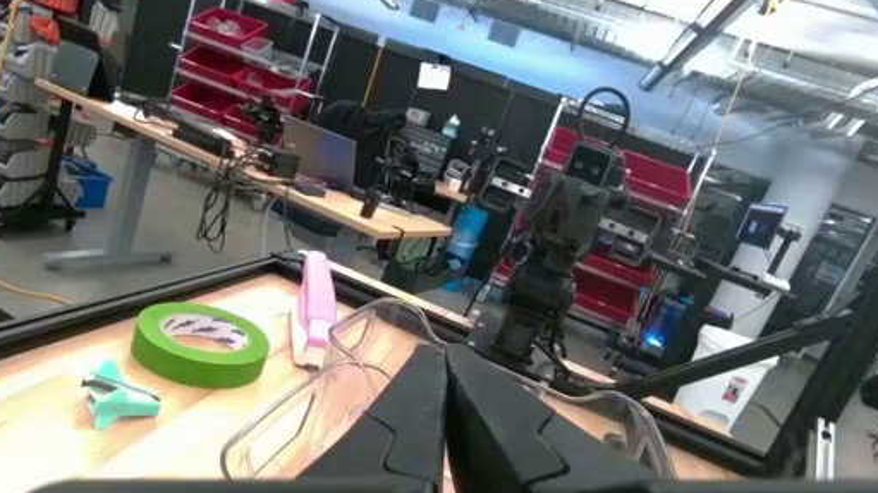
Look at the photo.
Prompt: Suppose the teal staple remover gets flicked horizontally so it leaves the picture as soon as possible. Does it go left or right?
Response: left

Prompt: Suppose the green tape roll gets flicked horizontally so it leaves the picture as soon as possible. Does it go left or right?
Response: left

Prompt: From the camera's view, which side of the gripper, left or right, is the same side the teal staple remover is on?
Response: left

